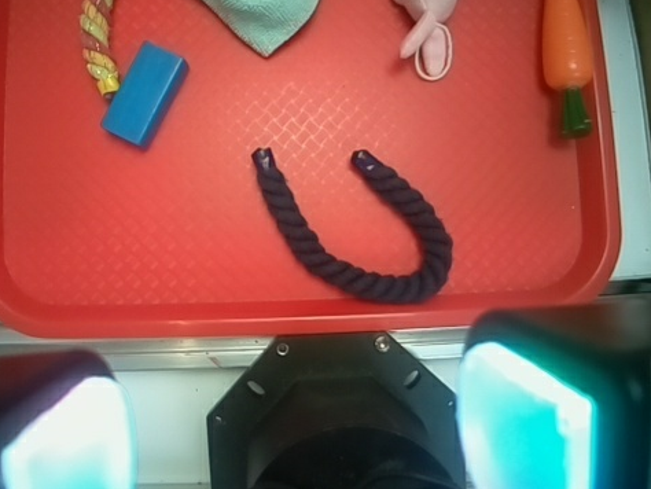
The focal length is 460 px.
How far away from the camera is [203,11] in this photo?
0.29m

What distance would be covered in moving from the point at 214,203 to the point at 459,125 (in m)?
0.17

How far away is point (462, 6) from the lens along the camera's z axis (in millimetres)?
301

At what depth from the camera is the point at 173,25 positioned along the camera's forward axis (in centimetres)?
28.4

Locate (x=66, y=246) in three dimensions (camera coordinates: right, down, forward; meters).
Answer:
(-0.164, 0.002, 0.276)

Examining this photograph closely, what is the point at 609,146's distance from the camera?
0.30 m

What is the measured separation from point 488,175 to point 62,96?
28.5 centimetres

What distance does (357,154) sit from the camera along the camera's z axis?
28.6 cm

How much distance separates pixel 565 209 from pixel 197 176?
0.799ft

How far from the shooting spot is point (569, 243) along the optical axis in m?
0.30

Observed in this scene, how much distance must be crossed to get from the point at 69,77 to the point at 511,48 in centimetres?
29.8

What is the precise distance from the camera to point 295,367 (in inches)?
10.82

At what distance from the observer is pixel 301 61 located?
0.29 m

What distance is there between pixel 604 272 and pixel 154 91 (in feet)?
1.02

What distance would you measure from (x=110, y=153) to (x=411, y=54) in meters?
0.20

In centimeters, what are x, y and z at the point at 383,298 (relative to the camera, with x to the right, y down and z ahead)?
(3.6, 3.3, 28.3)

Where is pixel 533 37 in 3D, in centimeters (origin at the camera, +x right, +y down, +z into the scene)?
(14.5, -14.2, 30.5)

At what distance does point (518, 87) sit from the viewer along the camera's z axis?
0.995 feet
